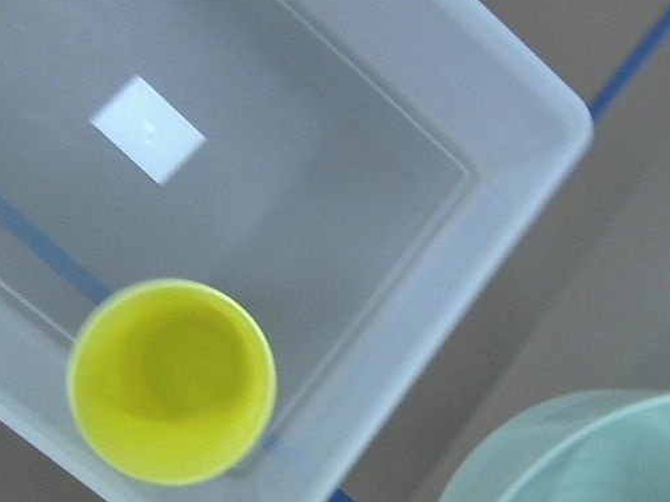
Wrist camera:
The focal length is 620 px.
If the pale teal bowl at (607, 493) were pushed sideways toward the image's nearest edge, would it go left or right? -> right
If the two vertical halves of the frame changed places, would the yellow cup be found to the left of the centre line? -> no
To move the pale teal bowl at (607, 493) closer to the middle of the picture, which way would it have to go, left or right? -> left
